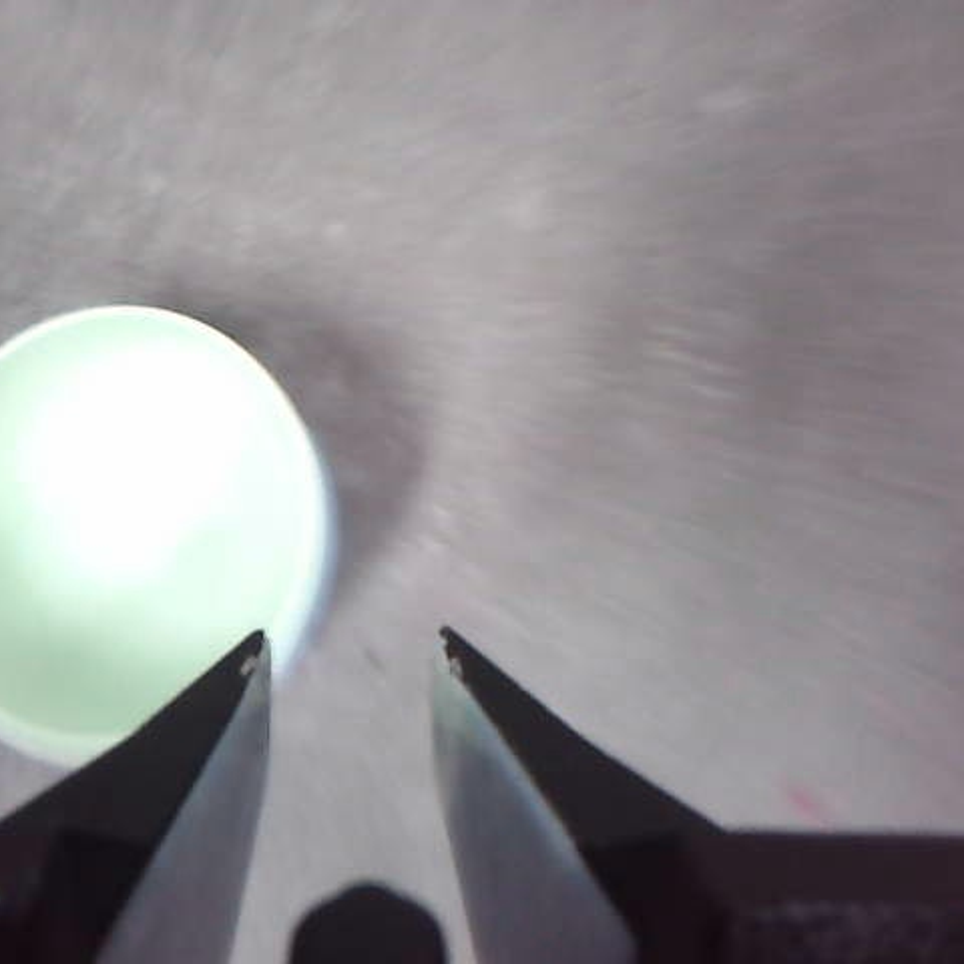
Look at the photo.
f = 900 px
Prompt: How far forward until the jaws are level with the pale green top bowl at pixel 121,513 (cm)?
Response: 19.8 centimeters

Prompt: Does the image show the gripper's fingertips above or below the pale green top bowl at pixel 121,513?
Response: below

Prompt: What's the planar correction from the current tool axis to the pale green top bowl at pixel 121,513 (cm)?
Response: 8.7 centimeters left, 6.3 centimeters down

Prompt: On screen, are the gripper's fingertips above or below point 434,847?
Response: above

